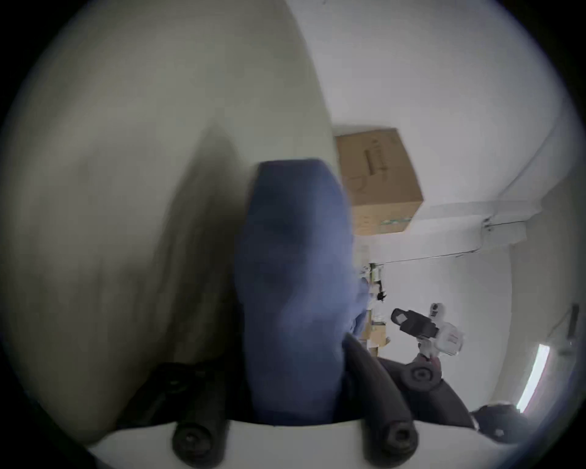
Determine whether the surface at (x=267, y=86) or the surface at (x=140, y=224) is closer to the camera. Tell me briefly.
Closer: the surface at (x=140, y=224)
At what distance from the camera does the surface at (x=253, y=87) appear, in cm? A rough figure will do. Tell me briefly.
10 cm or so.
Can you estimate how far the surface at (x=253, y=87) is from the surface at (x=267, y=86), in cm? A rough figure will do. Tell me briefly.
Best guess: 4 cm.
